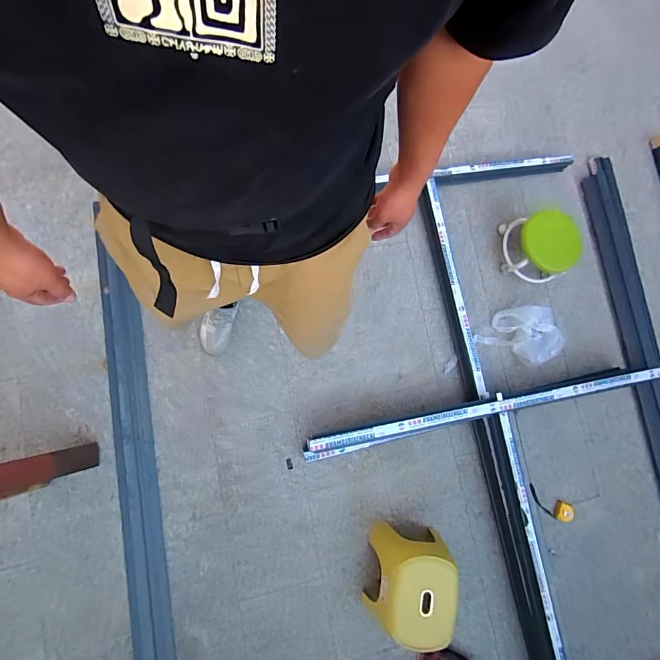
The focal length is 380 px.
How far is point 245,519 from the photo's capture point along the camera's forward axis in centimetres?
133.7

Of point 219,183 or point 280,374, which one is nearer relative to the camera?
point 219,183

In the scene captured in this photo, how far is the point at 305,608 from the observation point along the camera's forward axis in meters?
1.34

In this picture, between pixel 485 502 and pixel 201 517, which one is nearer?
pixel 201 517

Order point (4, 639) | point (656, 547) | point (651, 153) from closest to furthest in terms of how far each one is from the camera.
1. point (4, 639)
2. point (656, 547)
3. point (651, 153)

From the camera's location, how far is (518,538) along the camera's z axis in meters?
1.34

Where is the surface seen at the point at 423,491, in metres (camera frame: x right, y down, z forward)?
(0.357, 0.618, 1.440)

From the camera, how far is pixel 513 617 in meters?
1.44

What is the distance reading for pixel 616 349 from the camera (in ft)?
5.34

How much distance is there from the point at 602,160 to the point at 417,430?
5.009 feet

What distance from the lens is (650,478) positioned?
1.56 m

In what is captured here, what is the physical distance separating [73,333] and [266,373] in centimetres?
68.8

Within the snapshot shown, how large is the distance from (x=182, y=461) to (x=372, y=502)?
70.7cm

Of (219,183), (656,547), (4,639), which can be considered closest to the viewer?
(219,183)

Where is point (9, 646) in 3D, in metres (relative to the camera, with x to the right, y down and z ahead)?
(-1.025, 1.012, 1.203)

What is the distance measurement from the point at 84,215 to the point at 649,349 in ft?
7.43

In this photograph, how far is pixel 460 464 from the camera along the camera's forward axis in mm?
1478

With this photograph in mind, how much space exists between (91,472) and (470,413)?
1.32m

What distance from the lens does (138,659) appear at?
1217mm

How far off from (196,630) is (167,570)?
0.24 m

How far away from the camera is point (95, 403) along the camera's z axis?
130.0 cm

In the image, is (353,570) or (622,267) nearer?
(353,570)

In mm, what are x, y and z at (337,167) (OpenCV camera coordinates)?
(7, -158, 364)
